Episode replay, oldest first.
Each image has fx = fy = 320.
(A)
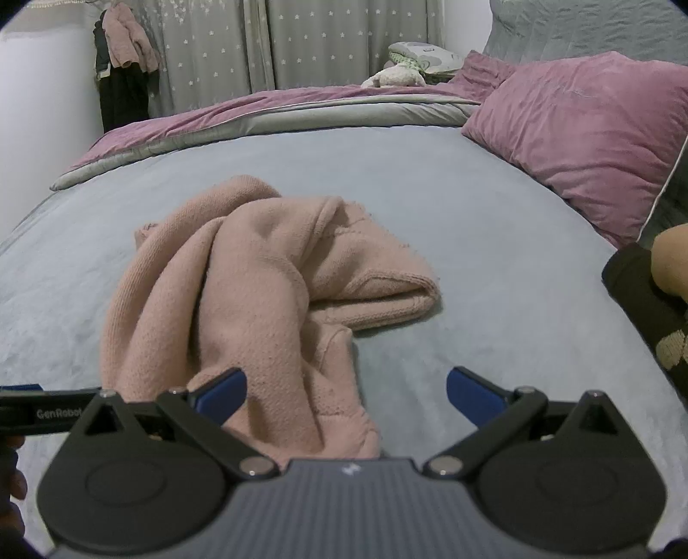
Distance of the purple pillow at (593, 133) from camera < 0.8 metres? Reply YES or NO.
YES

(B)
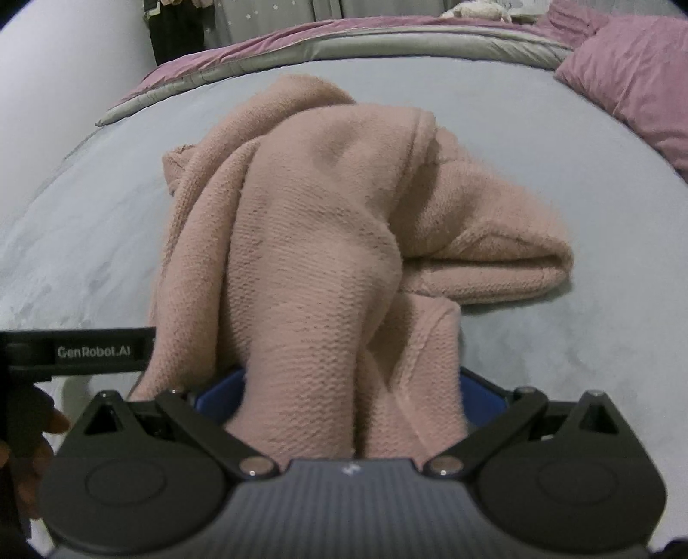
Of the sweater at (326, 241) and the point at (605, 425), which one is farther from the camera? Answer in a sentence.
The sweater at (326, 241) is deeper.

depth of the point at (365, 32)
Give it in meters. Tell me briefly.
About 0.662 metres from the camera.

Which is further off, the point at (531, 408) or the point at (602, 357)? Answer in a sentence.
The point at (602, 357) is further.

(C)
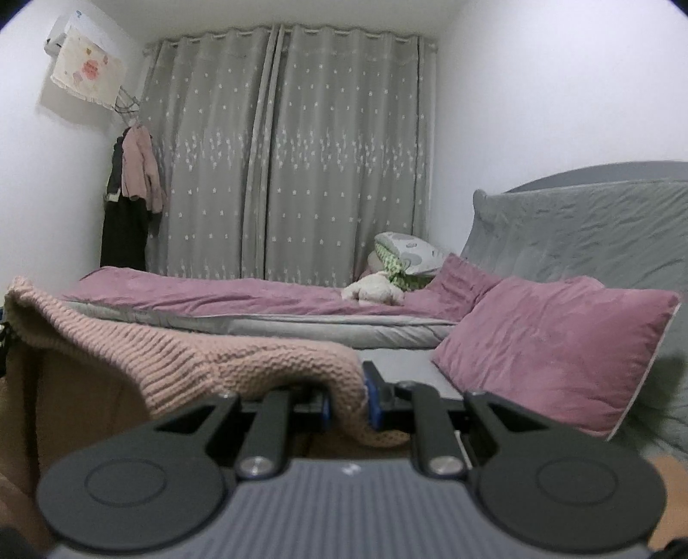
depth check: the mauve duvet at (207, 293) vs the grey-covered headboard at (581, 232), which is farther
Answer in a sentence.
The mauve duvet lies farther out.

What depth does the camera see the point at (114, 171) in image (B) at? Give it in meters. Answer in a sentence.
It's about 0.469 metres away.

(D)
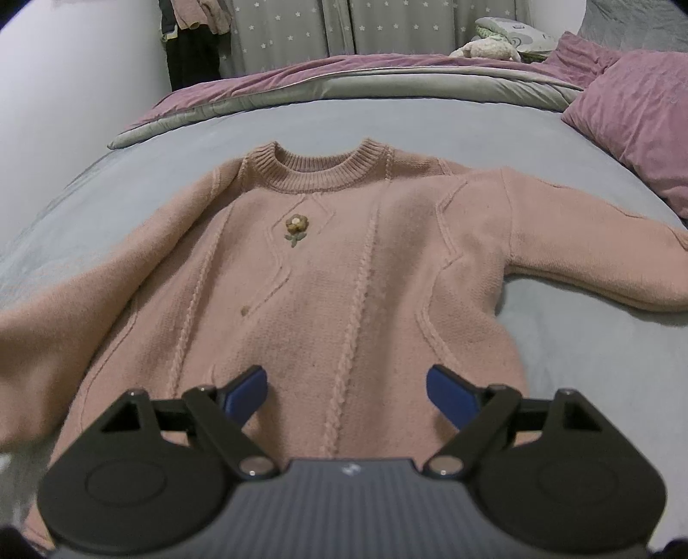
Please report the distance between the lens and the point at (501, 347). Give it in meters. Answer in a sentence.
The camera is 0.189 metres from the point at (501, 347).

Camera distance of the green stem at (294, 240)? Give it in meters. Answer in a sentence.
The green stem at (294, 240) sits about 0.307 metres away.

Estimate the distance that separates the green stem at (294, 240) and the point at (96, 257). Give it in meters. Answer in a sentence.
That's roughly 0.338 metres.

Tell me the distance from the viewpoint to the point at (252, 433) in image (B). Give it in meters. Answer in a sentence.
Its depth is about 0.085 metres.

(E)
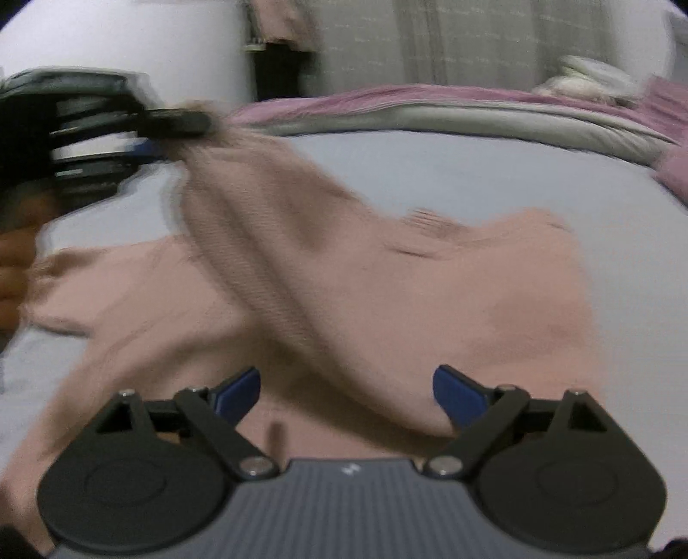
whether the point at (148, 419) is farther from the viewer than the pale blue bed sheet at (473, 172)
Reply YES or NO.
NO

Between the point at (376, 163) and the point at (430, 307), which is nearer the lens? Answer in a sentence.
The point at (430, 307) is nearer the lens.

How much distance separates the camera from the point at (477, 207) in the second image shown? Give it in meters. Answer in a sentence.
The depth is 0.188 metres.

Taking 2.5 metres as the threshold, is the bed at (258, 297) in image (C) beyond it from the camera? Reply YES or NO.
NO

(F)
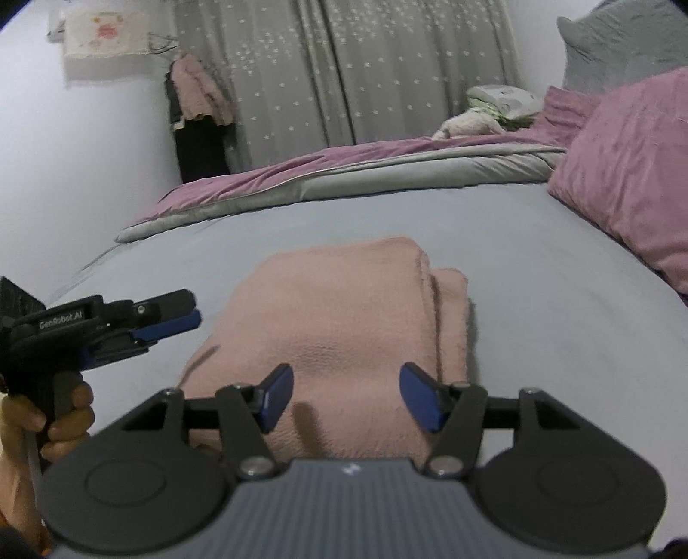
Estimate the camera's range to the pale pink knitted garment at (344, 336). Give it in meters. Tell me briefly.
0.195 metres or so.

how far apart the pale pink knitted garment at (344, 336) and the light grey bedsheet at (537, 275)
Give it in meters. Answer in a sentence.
I get 0.296 metres.

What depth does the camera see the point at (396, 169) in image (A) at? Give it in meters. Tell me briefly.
Roughly 0.602 metres.

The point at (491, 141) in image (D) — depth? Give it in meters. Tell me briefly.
Roughly 0.477 metres.

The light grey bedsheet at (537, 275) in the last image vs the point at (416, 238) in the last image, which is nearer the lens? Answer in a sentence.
The light grey bedsheet at (537, 275) in the last image is closer.

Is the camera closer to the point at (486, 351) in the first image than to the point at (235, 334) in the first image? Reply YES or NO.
NO

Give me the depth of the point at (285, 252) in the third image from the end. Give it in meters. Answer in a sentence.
I'd say 0.297 metres.

